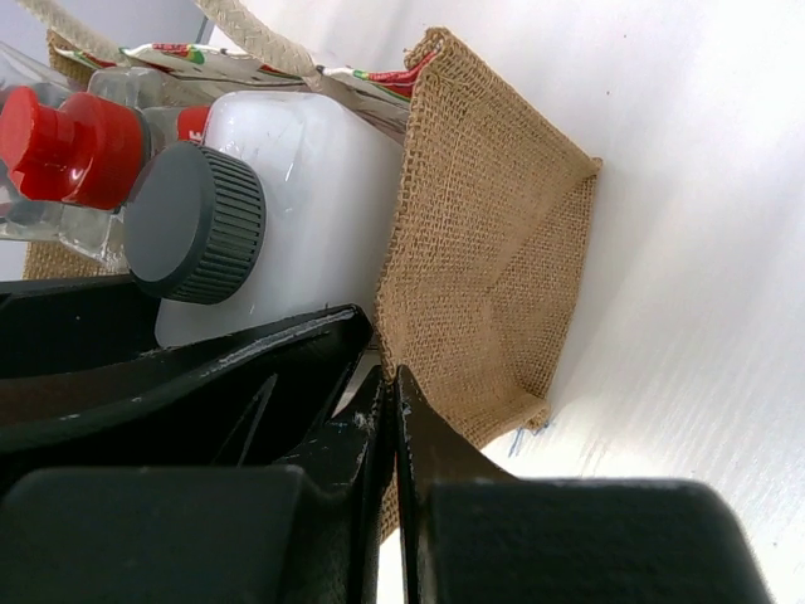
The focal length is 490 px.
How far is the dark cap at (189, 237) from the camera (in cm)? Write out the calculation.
True size ≈ 3.4 cm
Endpoints: (169, 298), (218, 151)
Size in pixels = √((218 - 169)² + (298 - 151)²) = 155 px
Depth = focal length · true size / size in pixels = 490 · 3.4 / 155 = 10.7 cm
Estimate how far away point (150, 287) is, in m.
0.108
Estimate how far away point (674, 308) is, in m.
0.220
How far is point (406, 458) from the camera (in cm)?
8.4
